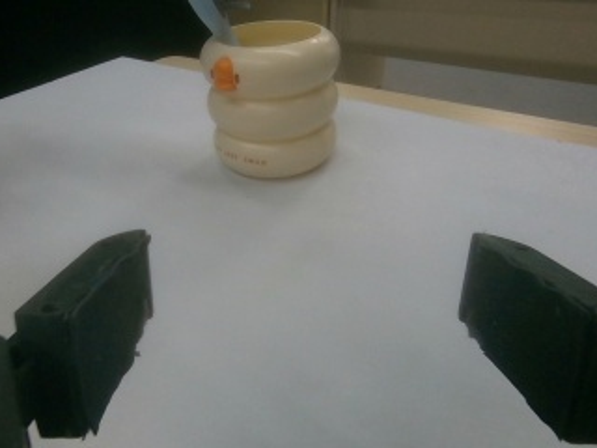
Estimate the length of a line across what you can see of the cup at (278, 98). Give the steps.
True span ≈ 9.7 cm
Edges: (208, 98), (336, 98)
Apparent span = 336 − 208 = 128 px
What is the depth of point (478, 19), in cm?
142.9
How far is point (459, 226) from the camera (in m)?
0.269
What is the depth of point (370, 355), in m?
0.197
